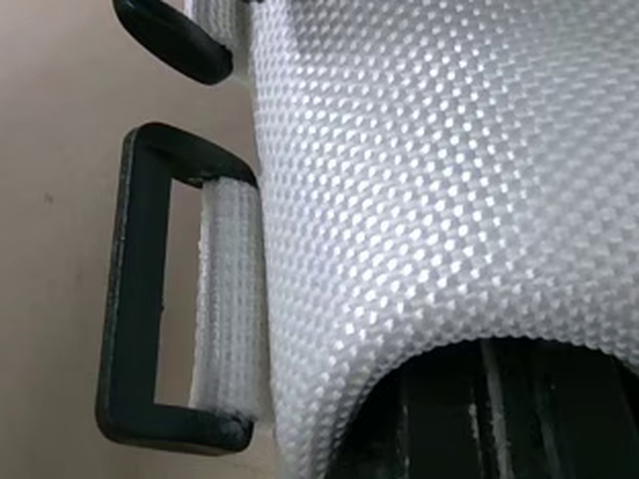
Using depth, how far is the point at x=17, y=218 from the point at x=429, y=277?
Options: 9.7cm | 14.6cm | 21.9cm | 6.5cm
14.6cm
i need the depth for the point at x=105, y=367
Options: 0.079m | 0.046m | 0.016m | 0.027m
0.079m
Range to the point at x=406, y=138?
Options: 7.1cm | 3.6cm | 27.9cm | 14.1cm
7.1cm
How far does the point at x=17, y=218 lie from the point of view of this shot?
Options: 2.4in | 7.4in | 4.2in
7.4in
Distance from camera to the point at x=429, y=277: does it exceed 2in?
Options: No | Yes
Yes
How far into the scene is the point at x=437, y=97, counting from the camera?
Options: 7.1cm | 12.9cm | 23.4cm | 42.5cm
7.1cm
